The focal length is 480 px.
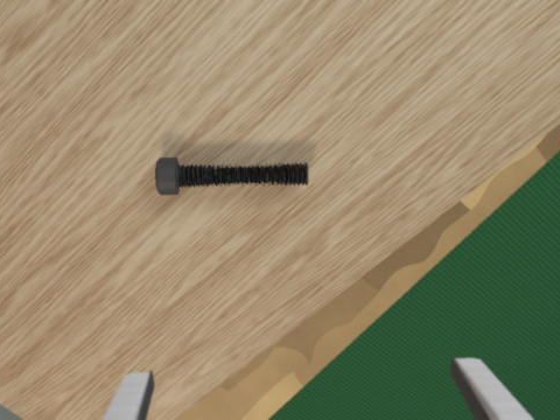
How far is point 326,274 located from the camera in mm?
459

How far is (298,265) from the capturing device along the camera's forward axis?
1.486ft

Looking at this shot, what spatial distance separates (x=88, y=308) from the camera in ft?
1.49

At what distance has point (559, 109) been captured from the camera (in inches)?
16.28

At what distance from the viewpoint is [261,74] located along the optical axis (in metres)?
0.39

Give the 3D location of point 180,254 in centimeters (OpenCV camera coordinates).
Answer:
(-9.2, 4.1, 44.0)

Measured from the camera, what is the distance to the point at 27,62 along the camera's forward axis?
0.37m

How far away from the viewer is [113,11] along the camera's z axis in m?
0.36

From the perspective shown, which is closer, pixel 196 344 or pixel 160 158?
pixel 160 158

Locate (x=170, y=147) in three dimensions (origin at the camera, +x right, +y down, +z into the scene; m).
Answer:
(-0.092, -0.052, 0.402)

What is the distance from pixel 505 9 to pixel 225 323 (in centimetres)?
36.5

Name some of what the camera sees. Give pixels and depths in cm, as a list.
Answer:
- bolt (223,175): 39.1 cm

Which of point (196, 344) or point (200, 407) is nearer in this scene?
point (196, 344)

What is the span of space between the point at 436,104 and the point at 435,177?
0.07 metres

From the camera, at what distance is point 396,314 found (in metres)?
1.38

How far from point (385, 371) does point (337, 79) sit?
1.25m

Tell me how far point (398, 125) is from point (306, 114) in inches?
3.11

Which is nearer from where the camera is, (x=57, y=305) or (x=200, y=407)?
(x=57, y=305)
